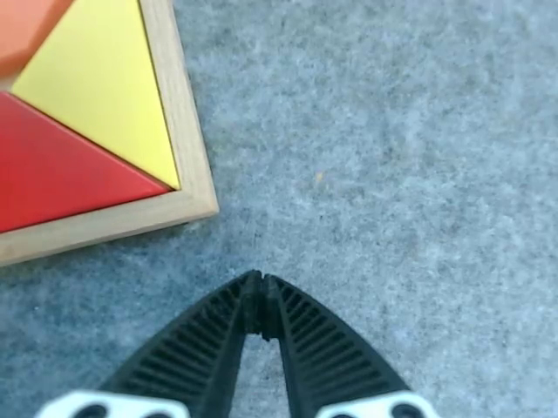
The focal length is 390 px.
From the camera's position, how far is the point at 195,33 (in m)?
0.149

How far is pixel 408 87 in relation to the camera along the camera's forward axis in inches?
5.77

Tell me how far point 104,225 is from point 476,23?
0.154 meters

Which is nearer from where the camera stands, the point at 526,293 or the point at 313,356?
the point at 313,356

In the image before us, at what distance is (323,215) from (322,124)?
0.110ft

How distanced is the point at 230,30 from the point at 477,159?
103mm

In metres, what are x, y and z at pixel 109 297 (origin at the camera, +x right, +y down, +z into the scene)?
(-0.061, 0.030, 0.135)

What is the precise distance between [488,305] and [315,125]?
0.286 ft

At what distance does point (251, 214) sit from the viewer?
139mm

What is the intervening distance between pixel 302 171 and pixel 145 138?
55 millimetres

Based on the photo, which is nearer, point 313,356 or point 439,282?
point 313,356

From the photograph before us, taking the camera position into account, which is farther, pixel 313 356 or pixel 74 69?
pixel 74 69

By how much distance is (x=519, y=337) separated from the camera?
0.134m

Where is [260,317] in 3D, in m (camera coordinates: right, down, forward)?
(-0.008, 0.032, 0.115)

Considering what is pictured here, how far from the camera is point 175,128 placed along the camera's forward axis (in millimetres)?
135

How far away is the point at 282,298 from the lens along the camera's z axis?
0.112m

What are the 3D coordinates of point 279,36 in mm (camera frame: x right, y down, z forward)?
(-4, -66, 149)

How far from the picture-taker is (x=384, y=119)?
0.145 m

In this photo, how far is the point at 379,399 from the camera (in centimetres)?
7.6

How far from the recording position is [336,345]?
92mm

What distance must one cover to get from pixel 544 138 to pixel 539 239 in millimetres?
37
